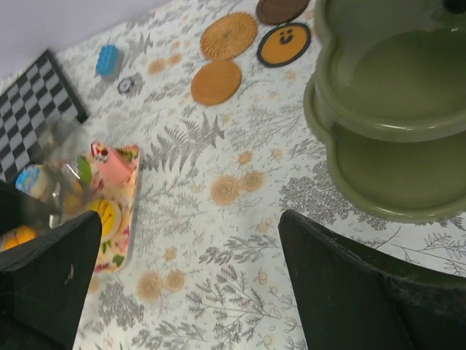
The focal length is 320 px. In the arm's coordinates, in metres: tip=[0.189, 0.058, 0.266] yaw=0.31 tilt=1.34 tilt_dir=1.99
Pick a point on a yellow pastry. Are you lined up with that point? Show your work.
Yellow pastry: pixel (108, 209)
Going straight down, the gripper lands at: (293, 281)
Offset right in the image ≈ -0.259 m
Offset up in the image ≈ 0.120 m
Image right, in the arm's axes = (cos(yaw), sin(yaw)) = (cos(0.31), sin(0.31)) = (0.952, 0.305)
Image up, in the arm's axes = (-sin(yaw), cos(yaw)) = (-0.305, 0.952)
Move = offset right * image right + offset up * image up = -0.259 * (0.952, 0.305) + 0.120 * (-0.305, 0.952) = (-0.283, 0.035) m
Target = tip + move = (0.189, 0.058) + (-0.283, 0.035) = (-0.094, 0.093) m
Length of the move = sqrt((-0.283)^2 + 0.035^2) = 0.285 m
Lined up (within 0.02 m)? 0.285 >= 0.02, so no
